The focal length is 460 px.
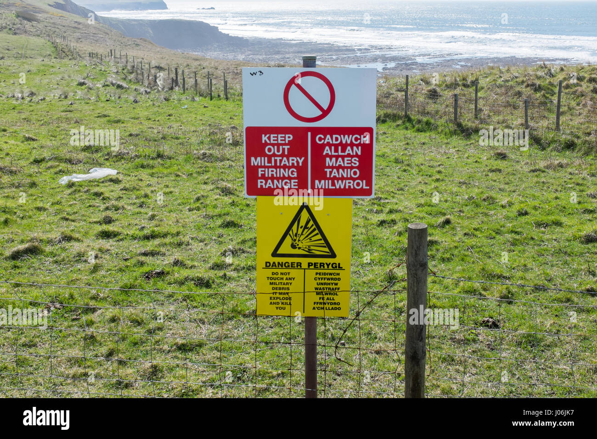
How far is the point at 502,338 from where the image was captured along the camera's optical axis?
6734 mm

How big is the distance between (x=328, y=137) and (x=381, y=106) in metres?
20.5

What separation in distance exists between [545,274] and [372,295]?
3.41 m

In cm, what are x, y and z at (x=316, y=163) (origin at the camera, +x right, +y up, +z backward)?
(16, 50, -409)

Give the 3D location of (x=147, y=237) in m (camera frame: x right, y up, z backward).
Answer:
(-3.39, -0.41, -10.33)

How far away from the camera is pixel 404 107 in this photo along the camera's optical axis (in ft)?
73.5

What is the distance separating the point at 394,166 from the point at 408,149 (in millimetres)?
2205

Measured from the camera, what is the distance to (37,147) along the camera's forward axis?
16.6m

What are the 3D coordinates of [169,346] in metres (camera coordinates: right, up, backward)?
(-1.81, -1.78, -6.49)

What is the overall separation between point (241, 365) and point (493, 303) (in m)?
4.34

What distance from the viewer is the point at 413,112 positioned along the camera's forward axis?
869 inches

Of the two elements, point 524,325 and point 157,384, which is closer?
point 157,384

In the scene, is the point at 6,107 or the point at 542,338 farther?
the point at 6,107

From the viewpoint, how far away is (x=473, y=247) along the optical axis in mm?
9812

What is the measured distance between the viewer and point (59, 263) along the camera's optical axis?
8.92m

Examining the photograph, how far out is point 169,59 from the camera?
193 ft

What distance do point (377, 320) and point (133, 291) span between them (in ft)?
13.7

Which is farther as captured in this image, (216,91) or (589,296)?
(216,91)

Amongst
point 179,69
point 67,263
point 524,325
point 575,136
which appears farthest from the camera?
point 179,69

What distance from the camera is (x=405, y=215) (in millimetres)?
11578

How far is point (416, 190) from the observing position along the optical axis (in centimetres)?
1352

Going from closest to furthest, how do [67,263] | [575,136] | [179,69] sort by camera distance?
[67,263], [575,136], [179,69]

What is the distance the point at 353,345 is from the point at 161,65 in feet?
155
